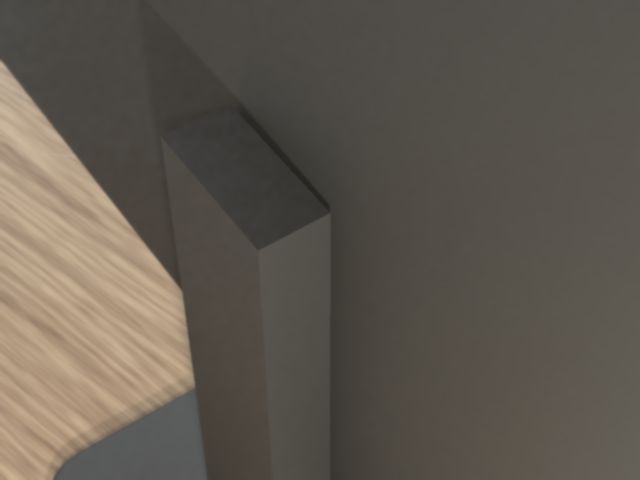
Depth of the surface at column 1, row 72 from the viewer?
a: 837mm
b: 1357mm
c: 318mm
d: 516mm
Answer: a
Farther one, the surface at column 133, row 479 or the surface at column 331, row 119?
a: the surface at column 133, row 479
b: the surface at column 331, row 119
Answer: a
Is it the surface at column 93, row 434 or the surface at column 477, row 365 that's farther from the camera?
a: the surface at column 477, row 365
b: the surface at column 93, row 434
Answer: b
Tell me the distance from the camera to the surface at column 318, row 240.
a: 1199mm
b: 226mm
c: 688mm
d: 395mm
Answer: d
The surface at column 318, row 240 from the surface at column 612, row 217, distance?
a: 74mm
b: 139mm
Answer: b
